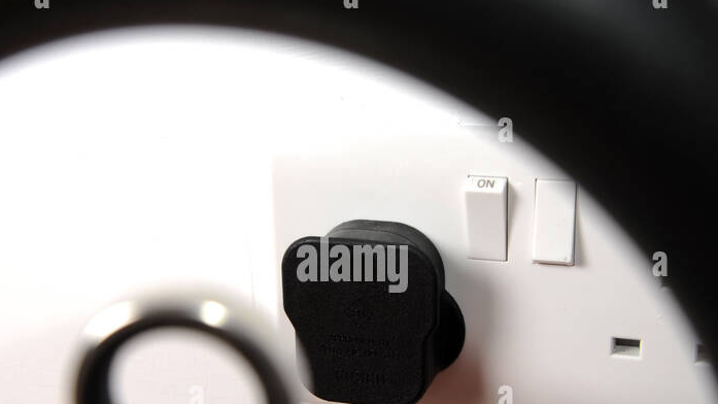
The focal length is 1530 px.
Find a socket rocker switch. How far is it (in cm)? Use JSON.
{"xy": [485, 215], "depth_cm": 44.6}
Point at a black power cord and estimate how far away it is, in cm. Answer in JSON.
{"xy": [369, 320], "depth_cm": 45.4}
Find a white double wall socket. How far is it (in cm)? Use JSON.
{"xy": [521, 288], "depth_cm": 45.7}
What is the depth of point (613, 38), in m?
0.215
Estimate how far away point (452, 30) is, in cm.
21.7
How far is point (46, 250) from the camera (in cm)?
50.9
